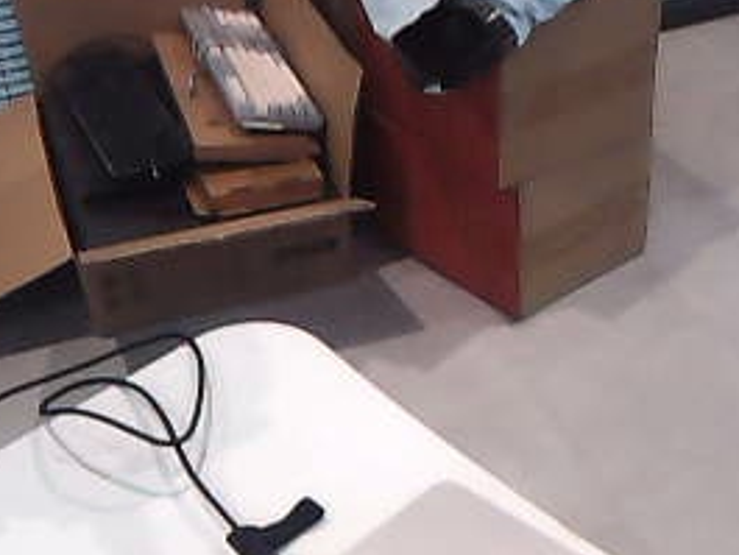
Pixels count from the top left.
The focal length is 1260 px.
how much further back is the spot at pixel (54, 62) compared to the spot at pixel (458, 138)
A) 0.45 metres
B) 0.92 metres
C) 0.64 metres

A

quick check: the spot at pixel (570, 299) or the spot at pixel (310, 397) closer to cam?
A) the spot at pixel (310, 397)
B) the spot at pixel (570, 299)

A

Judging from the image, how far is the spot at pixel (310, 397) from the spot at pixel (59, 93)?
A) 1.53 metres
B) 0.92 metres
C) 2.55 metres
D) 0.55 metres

A

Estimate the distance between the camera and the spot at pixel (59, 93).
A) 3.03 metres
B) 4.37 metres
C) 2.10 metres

C

